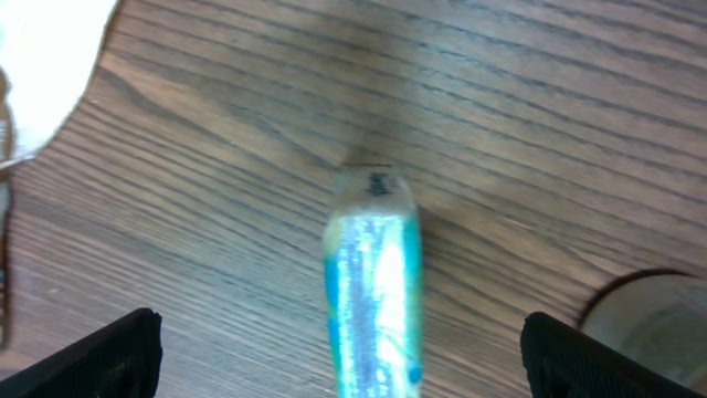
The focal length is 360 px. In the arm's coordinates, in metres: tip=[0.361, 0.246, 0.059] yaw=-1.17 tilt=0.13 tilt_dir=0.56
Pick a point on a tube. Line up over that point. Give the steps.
Tube: at (373, 254)
Going straight down, the gripper lands at: (350, 303)
Offset right in the image: about 0.007 m
Offset up in the image: about 0.016 m
Image right, in the arm's axes = (cos(yaw), sin(yaw)) = (cos(-1.17), sin(-1.17)) = (0.390, -0.921)
Image up, in the arm's axes = (-sin(yaw), cos(yaw)) = (0.921, 0.390)
Move = offset right * image right + offset up * image up = 0.007 * (0.390, -0.921) + 0.016 * (0.921, 0.390) = (0.017, 0.000) m
New position = tip + move = (0.361, 0.246) + (0.017, 0.000) = (0.378, 0.246) m
Distance to move = sqrt(0.017^2 + 0.000^2) = 0.017 m
Already lined up (within 0.02 m)? 0.017 < 0.02, so yes
